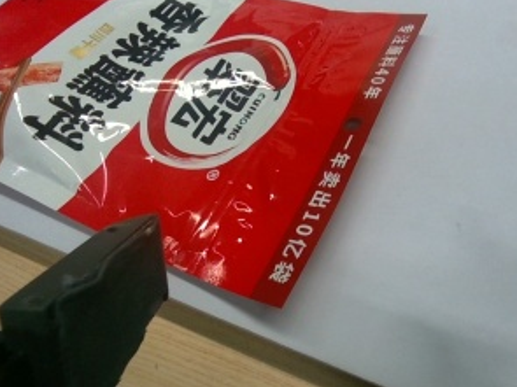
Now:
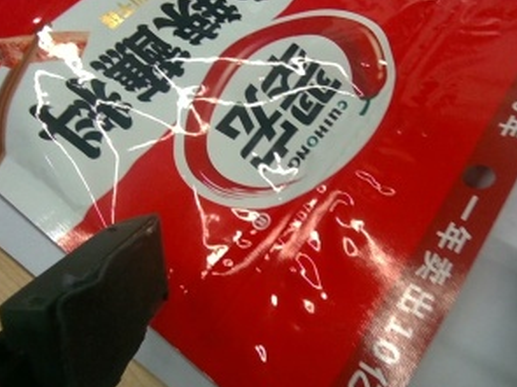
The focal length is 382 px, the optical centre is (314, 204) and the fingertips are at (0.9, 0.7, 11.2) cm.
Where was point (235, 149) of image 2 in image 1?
[188, 133]
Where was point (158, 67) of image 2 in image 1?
[120, 84]
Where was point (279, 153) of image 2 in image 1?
[220, 131]
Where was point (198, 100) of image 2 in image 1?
[155, 103]
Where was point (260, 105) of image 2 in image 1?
[202, 103]
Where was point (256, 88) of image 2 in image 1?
[197, 91]
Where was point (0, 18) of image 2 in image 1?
out of view
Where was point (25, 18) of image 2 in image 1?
[9, 55]
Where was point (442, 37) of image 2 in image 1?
[325, 46]
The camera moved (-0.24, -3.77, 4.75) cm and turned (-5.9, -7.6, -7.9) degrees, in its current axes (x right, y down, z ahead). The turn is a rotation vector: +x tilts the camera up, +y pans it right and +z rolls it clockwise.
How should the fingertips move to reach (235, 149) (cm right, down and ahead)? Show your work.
Same point in image 1: (188, 133)
Lens distortion: small
With the camera's turn undone = (188, 133) rotated by (5.9, 7.6, 7.9) degrees = (253, 81)
Shift in y = 81 − 149 = -68 px
Pixels from centre = 81 − 204 = -123 px
Depth = (focal length × move down − pixels from centre × move ahead) / shift = (382 × (-3.77) − (-123) × 4.75) / (-68) = (-1440.14 − (-584.25)) / (-68) = -855.89 / (-68) = 12.6 cm
Right of the camera = (x − centre x) × depth / focal length = (235 − 314) × 12.6 / 382 = -2.6 cm
Down from the camera = (y − centre y) × depth / focal length = (149 − 204) × 12.6 / 382 = -1.8 cm
Offset = (right, down, depth) − fingertips = (-2.6, -1.8, 12.6) − (0.9, 0.7, 11.2) = (-3.5, -2.5, 1.4) cm
Would the fingertips close on that exact spot? no
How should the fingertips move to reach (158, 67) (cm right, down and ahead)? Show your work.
Same point in image 1: (120, 84)
Lens distortion: small
With the camera's turn undone = (120, 84) rotated by (5.9, 7.6, 7.9) degrees = (194, 25)
Shift in y = 25 − 67 = -42 px
Pixels from centre = 25 − 204 = -179 px
Depth = (focal length × move down − pixels from centre × move ahead) / shift = (382 × (-3.77) − (-179) × 4.75) / (-42) = (-1440.14 − (-850.25)) / (-42) = -589.89 / (-42) = 14.0 cm
Right of the camera = (x − centre x) × depth / focal length = (158 − 314) × 14.0 / 382 = -5.7 cm
Down from the camera = (y − centre y) × depth / focal length = (67 − 204) × 14.0 / 382 = -5.0 cm
Offset = (right, down, depth) − fingertips = (-5.7, -5.0, 14.0) − (0.9, 0.7, 11.2) = (-6.6, -5.7, 2.8) cm
Would the fingertips close on that exact spot? no
